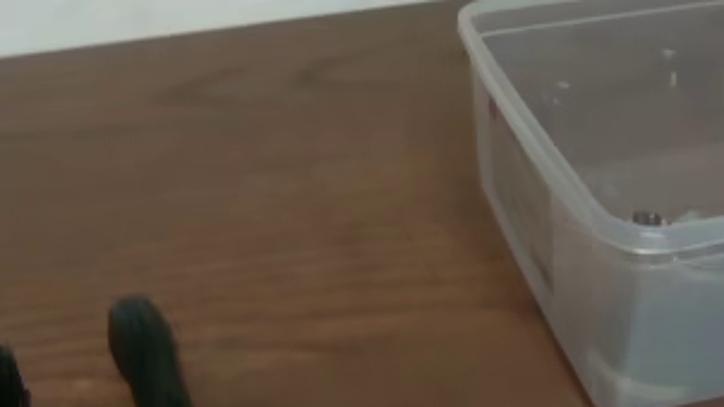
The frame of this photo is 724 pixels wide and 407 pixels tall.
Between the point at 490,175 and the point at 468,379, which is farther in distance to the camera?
the point at 490,175

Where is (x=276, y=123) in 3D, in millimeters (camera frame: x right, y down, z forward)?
(-52, -50, 482)

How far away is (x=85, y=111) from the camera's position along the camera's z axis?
0.509 metres

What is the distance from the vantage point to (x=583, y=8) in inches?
14.02

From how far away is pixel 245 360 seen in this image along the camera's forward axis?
1.097 ft

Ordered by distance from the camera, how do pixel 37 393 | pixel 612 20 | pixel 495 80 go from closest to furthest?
pixel 495 80
pixel 37 393
pixel 612 20

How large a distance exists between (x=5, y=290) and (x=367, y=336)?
17.5 centimetres

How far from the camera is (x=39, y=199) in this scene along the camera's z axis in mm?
436

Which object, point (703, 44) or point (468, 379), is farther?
point (703, 44)

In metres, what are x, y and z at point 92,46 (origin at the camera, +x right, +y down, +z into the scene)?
(-0.198, -0.116, 0.575)

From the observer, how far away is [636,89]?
0.385 metres

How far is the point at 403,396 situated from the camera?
31.4 centimetres

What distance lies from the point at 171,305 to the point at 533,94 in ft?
0.645

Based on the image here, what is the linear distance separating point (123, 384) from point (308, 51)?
0.298 m

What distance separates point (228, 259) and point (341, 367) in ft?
0.295

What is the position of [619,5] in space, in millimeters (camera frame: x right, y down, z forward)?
(124, -95, 359)

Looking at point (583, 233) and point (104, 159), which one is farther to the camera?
point (104, 159)

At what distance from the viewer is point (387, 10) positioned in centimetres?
59.6

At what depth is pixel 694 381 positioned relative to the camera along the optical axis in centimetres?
28.5

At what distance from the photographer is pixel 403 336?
33.8 centimetres

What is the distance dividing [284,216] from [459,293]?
0.342 feet

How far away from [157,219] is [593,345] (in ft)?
0.772

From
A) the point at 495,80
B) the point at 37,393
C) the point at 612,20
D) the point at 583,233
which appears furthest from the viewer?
the point at 612,20
